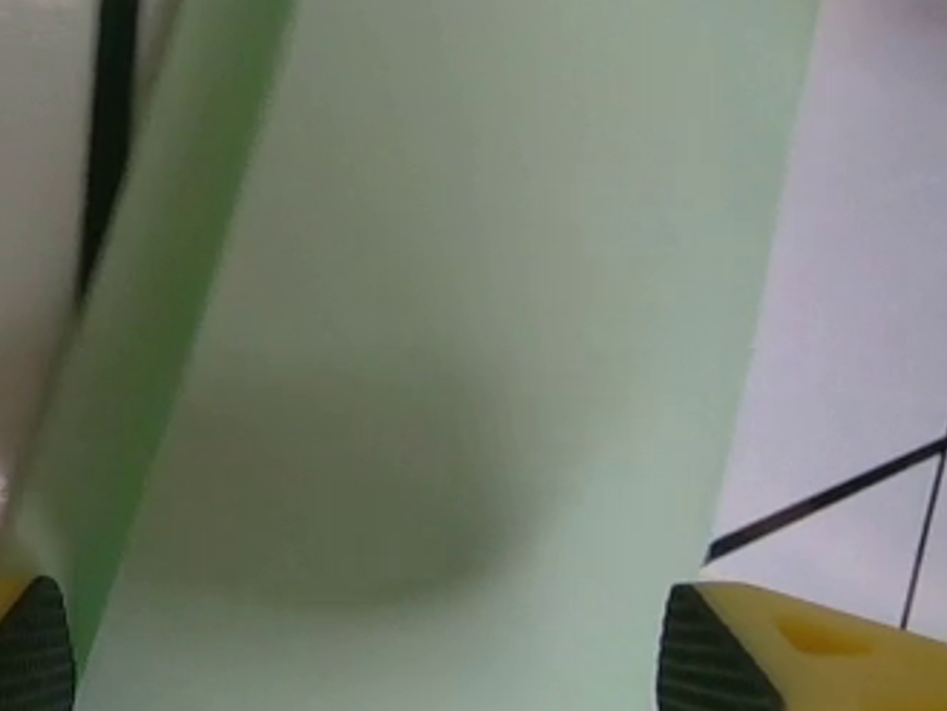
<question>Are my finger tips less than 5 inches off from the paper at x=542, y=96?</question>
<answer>yes</answer>
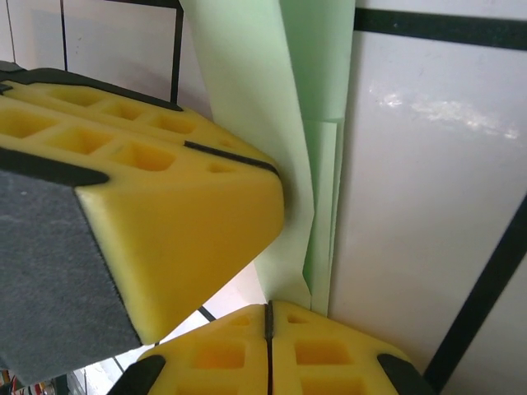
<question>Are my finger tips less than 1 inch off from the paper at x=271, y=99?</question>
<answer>no</answer>
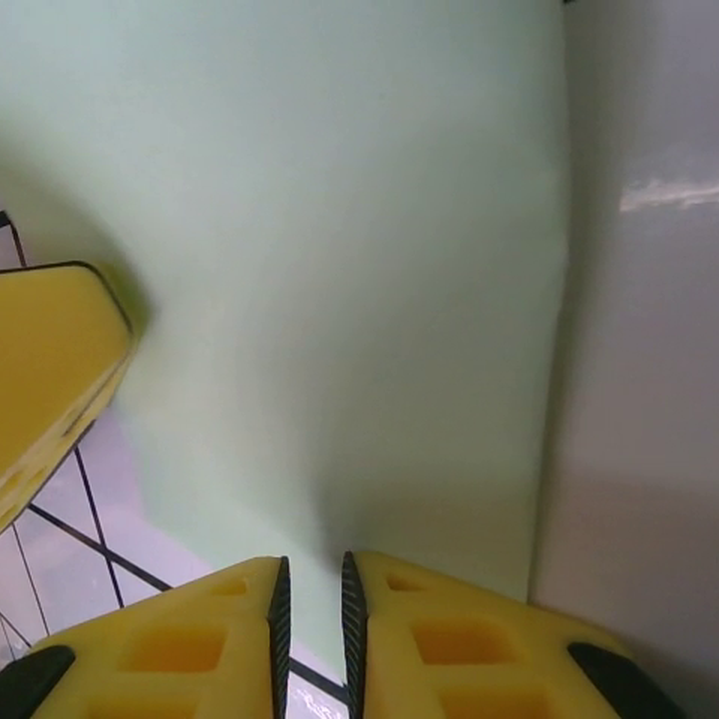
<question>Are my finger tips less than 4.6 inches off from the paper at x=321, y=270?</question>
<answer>yes</answer>
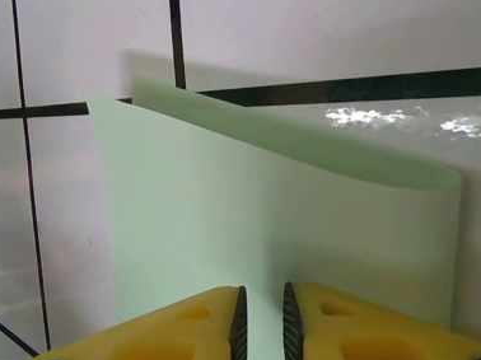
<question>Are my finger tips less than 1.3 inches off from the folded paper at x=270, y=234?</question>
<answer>yes</answer>
